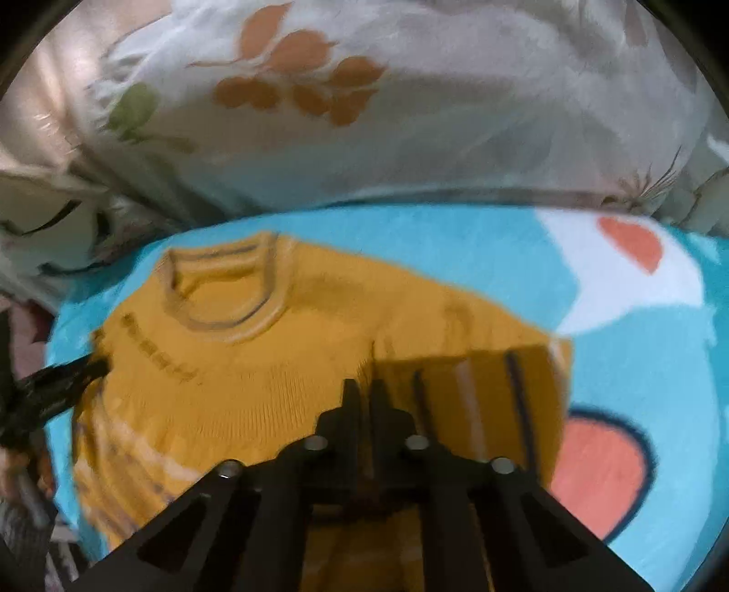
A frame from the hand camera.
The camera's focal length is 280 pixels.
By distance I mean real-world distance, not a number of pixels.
The straight-line distance between the point at [408, 449] and the point at [298, 326] is 96 mm.
The straight-line distance between the point at [359, 293] and the point at [558, 269] is 112 mm.
The straight-line distance between the point at [506, 369] and the point at [129, 252] is 420 mm.
Looking through the camera, the point at [408, 449] is about 72 mm away.
In the depth comparison of the point at [129, 252] and the point at [298, 326], the closer one is the point at [298, 326].
Relative to the camera, the point at [359, 293] sits at a depth of 139 mm.
The distance between the lens and the point at [558, 269] is 126 mm.
